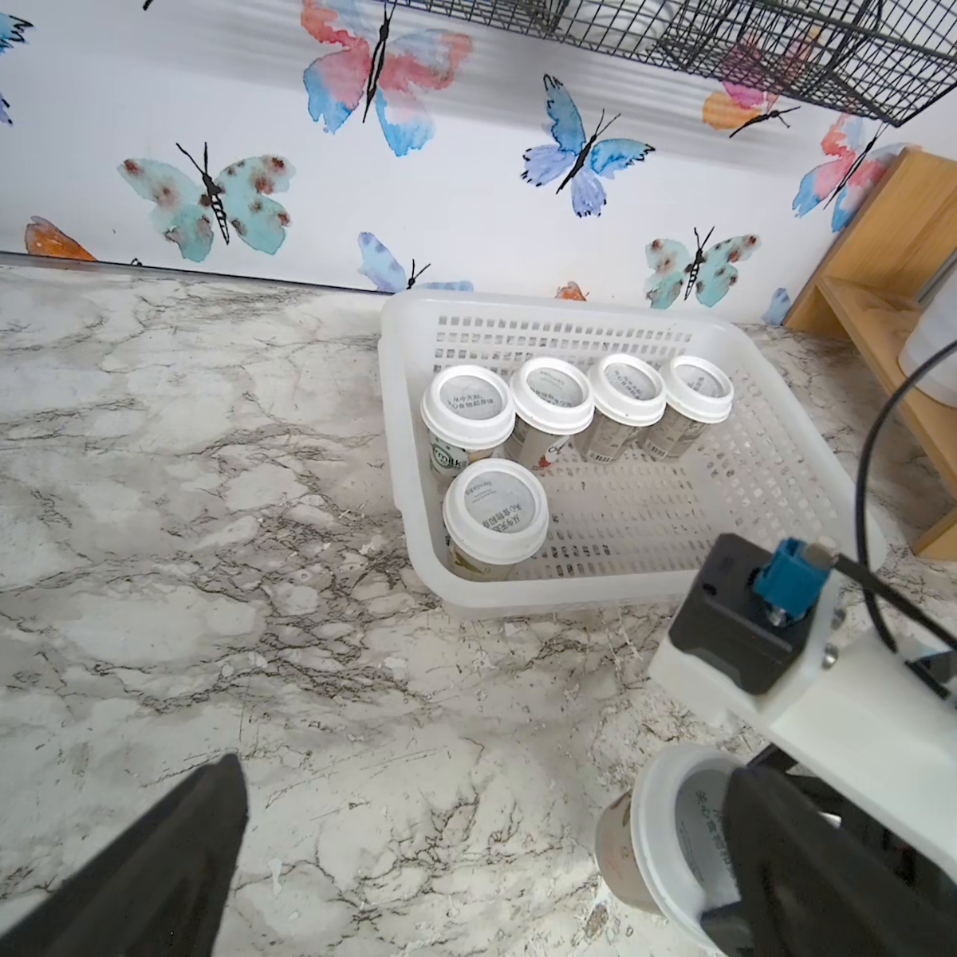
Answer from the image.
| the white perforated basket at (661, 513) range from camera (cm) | 48.8 |
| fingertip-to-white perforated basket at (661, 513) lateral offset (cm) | 16.3 right |
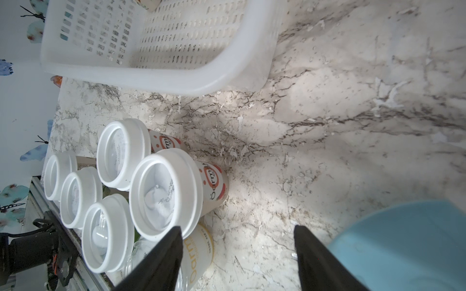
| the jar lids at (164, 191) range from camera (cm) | 14.8 |
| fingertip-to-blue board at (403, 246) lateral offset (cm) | 11.6 right |
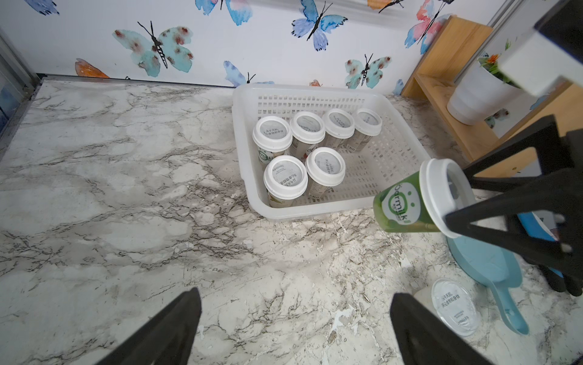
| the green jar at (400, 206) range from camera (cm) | 19.7 |
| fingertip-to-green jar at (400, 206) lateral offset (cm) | 10.3 right |
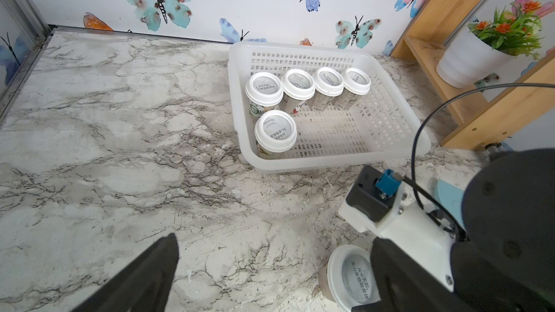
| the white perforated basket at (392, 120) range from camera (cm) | 41.3 |
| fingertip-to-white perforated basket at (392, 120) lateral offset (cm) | 23.6 right |
